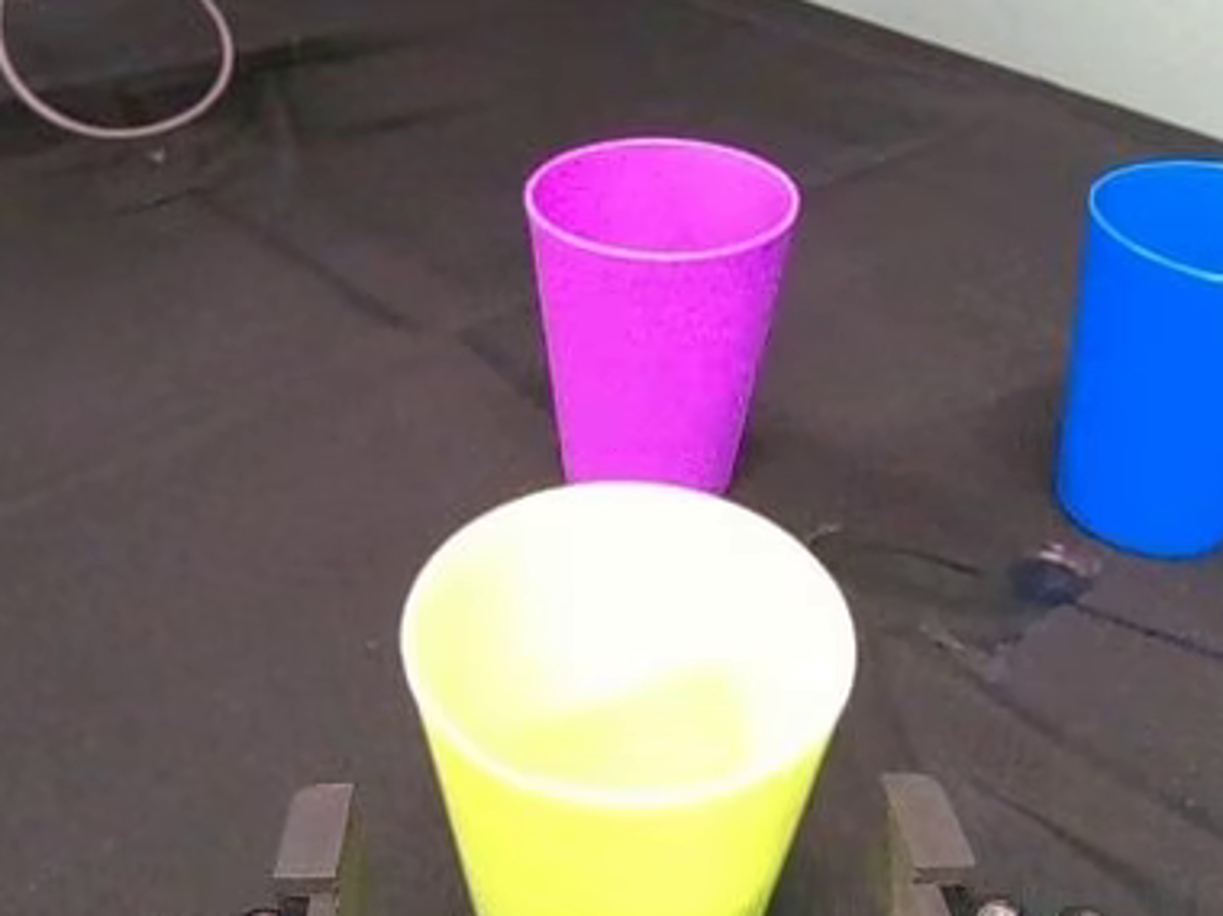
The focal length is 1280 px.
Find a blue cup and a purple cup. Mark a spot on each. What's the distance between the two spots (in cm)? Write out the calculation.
Blue cup: pixel (1192, 427), depth ≈ 28.4 cm
Purple cup: pixel (627, 404), depth ≈ 29.7 cm
Gap across the image ≈ 12.6 cm
Depth gap = 29.7 - 28.4 = 1.3 cm
Straight-line distance = sqrt(gap across the image^2 + depth gap^2) = sqrt(12.6^2 + 1.3^2) = 12.7 cm
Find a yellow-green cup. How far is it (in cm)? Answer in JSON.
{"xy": [627, 653], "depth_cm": 21.3}
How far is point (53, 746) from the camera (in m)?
0.267
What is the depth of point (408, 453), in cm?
35.1
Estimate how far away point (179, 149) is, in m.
0.521
